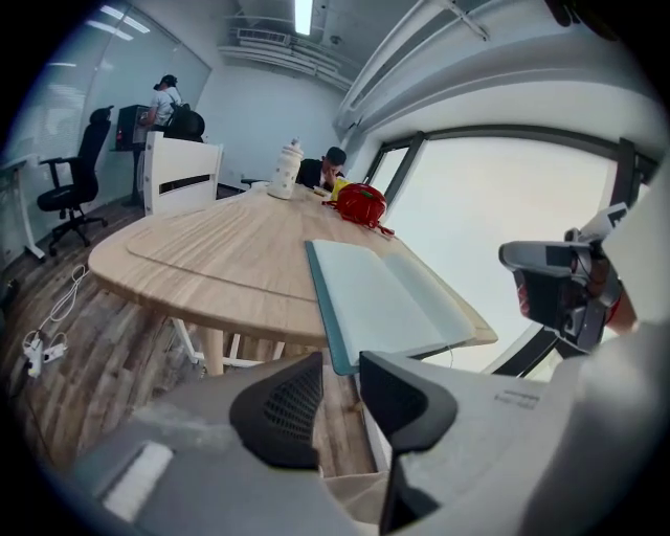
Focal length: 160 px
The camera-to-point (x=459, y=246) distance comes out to 81.2cm.
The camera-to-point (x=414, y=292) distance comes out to 23.2cm.
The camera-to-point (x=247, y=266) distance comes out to 14.8cm.
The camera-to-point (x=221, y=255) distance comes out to 14.1cm.
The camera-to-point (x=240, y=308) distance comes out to 10.7cm.
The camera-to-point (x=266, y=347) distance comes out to 72.1cm.
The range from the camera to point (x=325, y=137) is 261.1cm.
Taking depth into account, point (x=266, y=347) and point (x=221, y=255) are 75.2cm apart.
